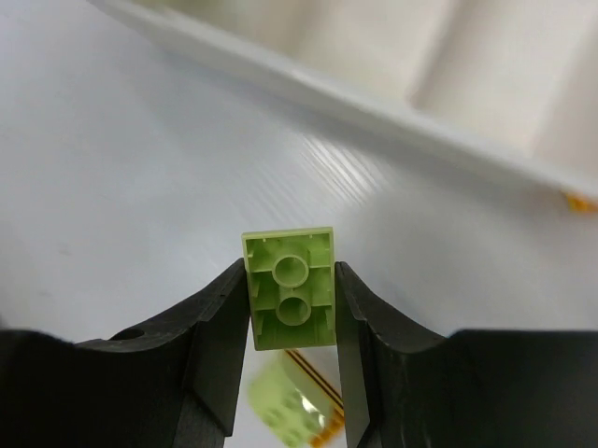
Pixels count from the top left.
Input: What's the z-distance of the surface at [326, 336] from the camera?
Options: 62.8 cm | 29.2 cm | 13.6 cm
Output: 13.6 cm
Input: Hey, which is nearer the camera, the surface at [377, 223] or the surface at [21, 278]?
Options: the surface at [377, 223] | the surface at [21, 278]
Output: the surface at [377, 223]
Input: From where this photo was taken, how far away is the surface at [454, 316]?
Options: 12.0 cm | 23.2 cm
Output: 23.2 cm
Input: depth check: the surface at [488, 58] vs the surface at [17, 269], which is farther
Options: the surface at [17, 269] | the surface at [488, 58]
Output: the surface at [17, 269]
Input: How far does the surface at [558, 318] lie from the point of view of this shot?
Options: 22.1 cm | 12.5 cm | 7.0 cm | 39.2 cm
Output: 22.1 cm
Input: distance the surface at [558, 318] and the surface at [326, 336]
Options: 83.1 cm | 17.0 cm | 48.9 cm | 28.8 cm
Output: 17.0 cm
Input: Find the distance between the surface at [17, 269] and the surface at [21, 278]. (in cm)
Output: 0.8 cm.
